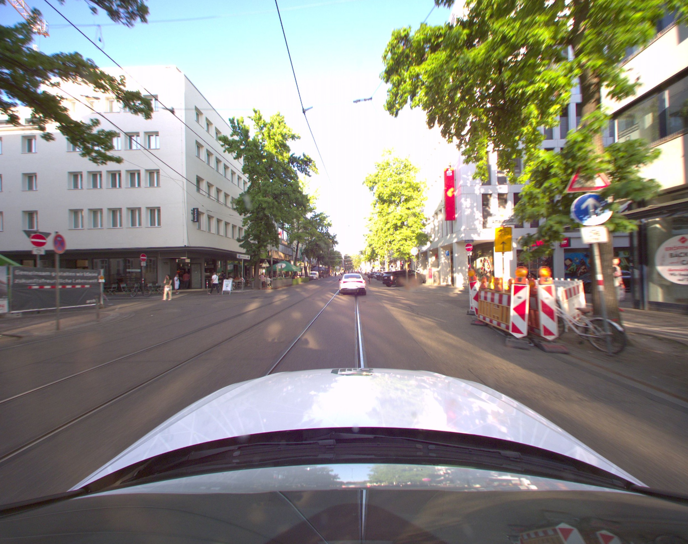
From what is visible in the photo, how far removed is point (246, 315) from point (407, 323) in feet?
19.3

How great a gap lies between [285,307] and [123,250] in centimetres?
1715

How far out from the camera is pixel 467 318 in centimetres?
842

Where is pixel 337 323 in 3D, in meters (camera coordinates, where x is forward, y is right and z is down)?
(7.76, -0.35, 1.58)

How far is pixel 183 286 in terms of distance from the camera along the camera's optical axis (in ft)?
80.1

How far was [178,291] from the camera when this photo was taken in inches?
878

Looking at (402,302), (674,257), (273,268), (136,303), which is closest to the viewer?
(674,257)

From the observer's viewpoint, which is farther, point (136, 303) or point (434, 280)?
point (434, 280)

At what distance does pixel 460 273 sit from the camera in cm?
2198

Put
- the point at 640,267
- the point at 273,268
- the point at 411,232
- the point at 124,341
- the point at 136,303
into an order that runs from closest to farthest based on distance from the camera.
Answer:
1. the point at 124,341
2. the point at 640,267
3. the point at 136,303
4. the point at 411,232
5. the point at 273,268

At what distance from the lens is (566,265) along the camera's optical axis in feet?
67.7

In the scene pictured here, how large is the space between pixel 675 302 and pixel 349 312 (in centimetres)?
990

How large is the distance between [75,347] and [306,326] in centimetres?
519

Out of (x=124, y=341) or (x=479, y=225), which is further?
(x=479, y=225)

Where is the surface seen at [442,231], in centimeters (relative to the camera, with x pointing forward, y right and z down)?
(2600, 945, -390)

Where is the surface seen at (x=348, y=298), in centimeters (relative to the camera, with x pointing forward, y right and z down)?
(1515, 0, 164)

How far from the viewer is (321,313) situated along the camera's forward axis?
995cm

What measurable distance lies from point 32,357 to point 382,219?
24443 mm

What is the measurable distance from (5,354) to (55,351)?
0.91 metres

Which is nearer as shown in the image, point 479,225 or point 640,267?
point 640,267

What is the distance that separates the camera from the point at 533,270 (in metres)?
20.7

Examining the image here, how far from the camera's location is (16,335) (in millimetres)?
6980

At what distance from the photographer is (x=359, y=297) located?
1561cm
